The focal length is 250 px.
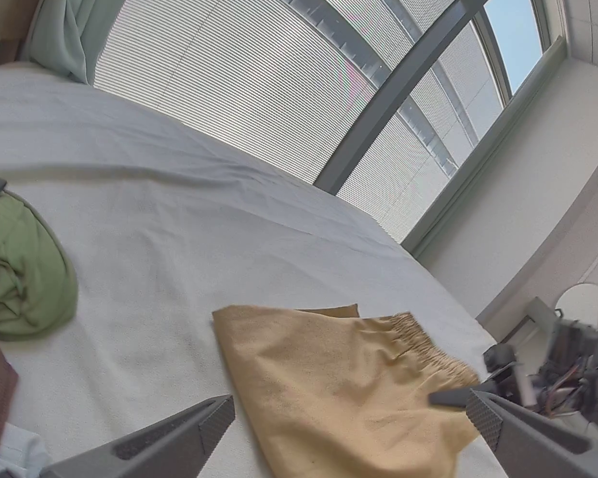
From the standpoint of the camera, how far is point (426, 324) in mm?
530

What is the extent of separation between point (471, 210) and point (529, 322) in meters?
1.201

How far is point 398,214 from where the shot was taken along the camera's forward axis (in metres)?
1.879

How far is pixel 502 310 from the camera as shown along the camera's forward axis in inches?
70.89

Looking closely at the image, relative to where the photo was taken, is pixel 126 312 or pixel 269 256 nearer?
pixel 126 312

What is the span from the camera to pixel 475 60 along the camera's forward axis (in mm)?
1340

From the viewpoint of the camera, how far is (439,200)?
185.5 cm

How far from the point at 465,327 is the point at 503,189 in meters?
1.591

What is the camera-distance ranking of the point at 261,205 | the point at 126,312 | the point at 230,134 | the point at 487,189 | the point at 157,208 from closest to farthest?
the point at 126,312 < the point at 157,208 < the point at 261,205 < the point at 230,134 < the point at 487,189

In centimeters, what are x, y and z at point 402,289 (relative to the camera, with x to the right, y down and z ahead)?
(29.6, 14.2, 66.4)

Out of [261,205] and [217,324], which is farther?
[261,205]

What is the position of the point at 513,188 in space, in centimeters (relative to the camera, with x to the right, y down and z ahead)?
(168.7, -47.4, 155.2)

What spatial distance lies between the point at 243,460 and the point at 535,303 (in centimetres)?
247.8

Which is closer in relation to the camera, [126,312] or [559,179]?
[126,312]

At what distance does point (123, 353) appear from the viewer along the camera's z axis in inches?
6.57

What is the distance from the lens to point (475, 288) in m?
1.645

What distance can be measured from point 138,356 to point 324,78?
1.391 metres

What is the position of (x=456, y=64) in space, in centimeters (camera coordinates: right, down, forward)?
(98.1, -122.6, 130.6)

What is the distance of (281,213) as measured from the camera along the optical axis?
64.3 centimetres

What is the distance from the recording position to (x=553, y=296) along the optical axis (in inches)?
61.16

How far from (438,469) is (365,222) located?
121.6 cm

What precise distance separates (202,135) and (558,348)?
1130 millimetres

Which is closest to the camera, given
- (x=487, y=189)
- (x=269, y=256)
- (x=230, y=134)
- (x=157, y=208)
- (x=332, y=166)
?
(x=157, y=208)
